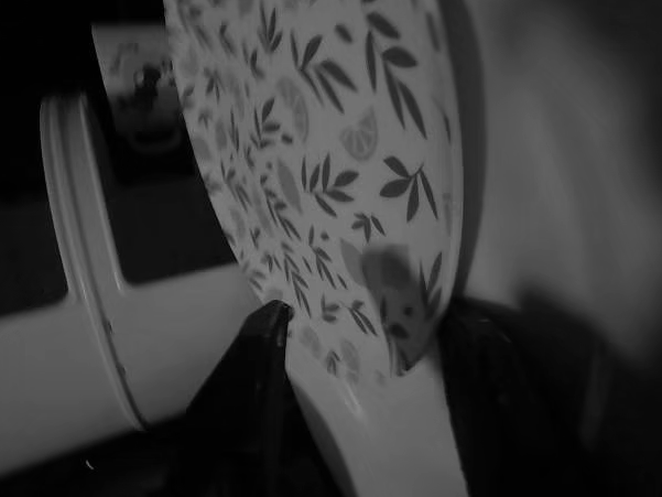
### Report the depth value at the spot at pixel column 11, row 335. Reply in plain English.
Close to 8.0 inches.

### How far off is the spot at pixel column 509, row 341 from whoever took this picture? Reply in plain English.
Somewhere near 3.3 inches.

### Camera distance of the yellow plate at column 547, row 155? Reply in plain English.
2.9 inches or so.

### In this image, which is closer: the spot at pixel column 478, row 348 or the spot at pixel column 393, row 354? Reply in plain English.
The spot at pixel column 478, row 348 is nearer the lens.

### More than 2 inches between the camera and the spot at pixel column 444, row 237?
yes

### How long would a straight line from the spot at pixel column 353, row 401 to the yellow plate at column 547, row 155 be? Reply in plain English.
It's about 4.8 inches.

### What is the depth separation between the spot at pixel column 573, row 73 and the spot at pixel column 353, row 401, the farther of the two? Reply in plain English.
Approximately 4.0 inches.

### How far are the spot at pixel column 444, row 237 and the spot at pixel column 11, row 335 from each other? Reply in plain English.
I get 8.2 inches.

